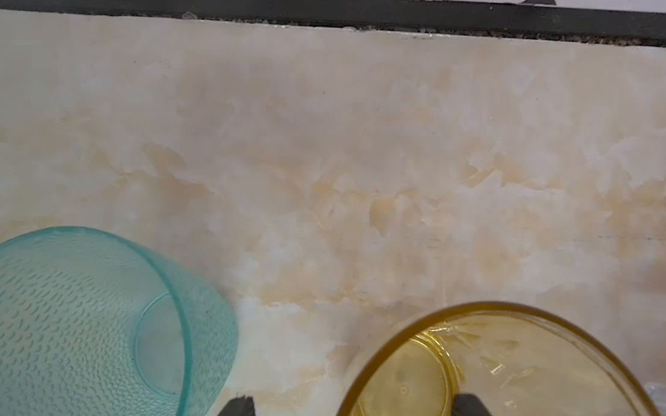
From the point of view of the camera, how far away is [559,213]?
0.244 m

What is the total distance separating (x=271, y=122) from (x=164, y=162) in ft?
0.226

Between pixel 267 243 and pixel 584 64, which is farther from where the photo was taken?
pixel 584 64

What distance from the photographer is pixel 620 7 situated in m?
0.295

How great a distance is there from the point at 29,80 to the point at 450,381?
0.307 meters

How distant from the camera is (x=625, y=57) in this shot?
26.6 cm

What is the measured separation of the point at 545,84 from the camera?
0.261 meters

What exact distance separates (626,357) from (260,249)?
0.217 metres

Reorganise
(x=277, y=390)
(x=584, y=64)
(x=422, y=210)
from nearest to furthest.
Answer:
(x=277, y=390) < (x=422, y=210) < (x=584, y=64)

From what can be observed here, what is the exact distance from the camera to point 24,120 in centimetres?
25.6

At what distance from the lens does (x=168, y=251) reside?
23.9 cm

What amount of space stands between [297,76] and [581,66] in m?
0.191

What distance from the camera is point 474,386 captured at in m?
0.220

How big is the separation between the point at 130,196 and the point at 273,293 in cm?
10.1

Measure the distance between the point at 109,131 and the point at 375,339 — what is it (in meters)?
0.199

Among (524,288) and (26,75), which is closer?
(524,288)

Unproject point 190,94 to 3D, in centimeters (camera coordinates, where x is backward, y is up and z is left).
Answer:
(-25.9, 6.8, 9.0)

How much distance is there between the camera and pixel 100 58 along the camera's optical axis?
0.866 feet

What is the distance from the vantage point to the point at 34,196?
0.808 feet

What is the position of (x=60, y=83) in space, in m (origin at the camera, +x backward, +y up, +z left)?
(-0.261, 0.074, 0.172)

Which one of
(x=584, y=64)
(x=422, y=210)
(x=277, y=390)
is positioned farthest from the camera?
(x=584, y=64)

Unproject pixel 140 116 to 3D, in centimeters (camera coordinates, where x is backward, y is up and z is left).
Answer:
(-25.6, 5.4, 11.9)

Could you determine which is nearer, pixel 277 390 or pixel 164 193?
pixel 277 390
